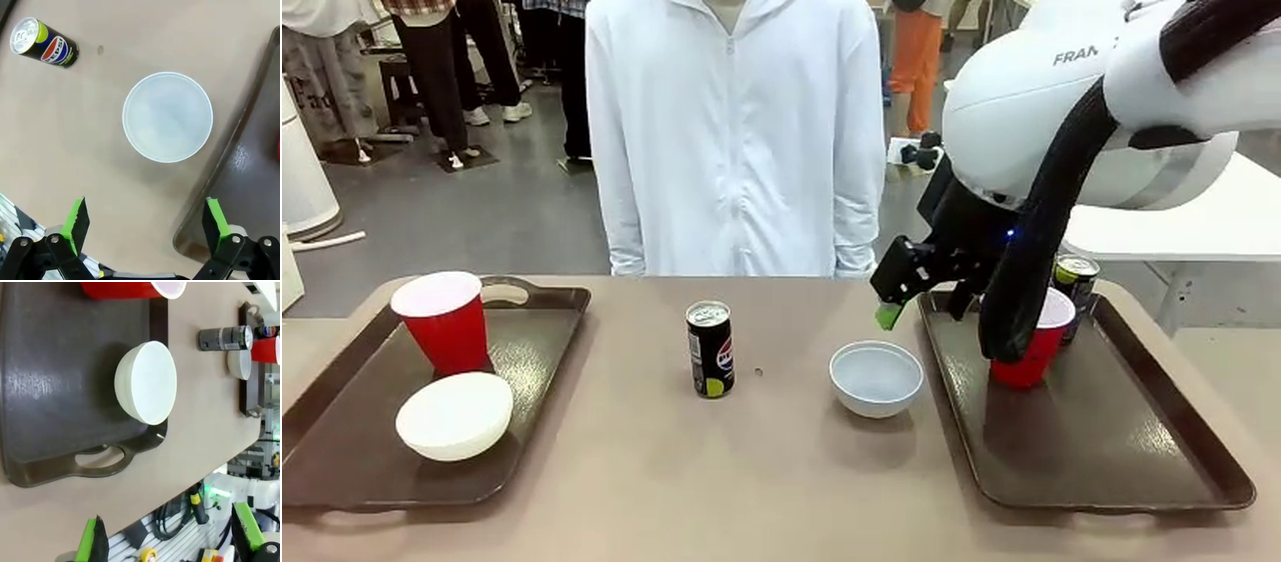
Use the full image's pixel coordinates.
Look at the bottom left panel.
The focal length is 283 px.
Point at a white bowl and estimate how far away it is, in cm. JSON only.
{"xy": [145, 381], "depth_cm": 35.9}
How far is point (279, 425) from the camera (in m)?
2.762
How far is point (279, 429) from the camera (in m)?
2.754
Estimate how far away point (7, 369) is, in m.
0.251
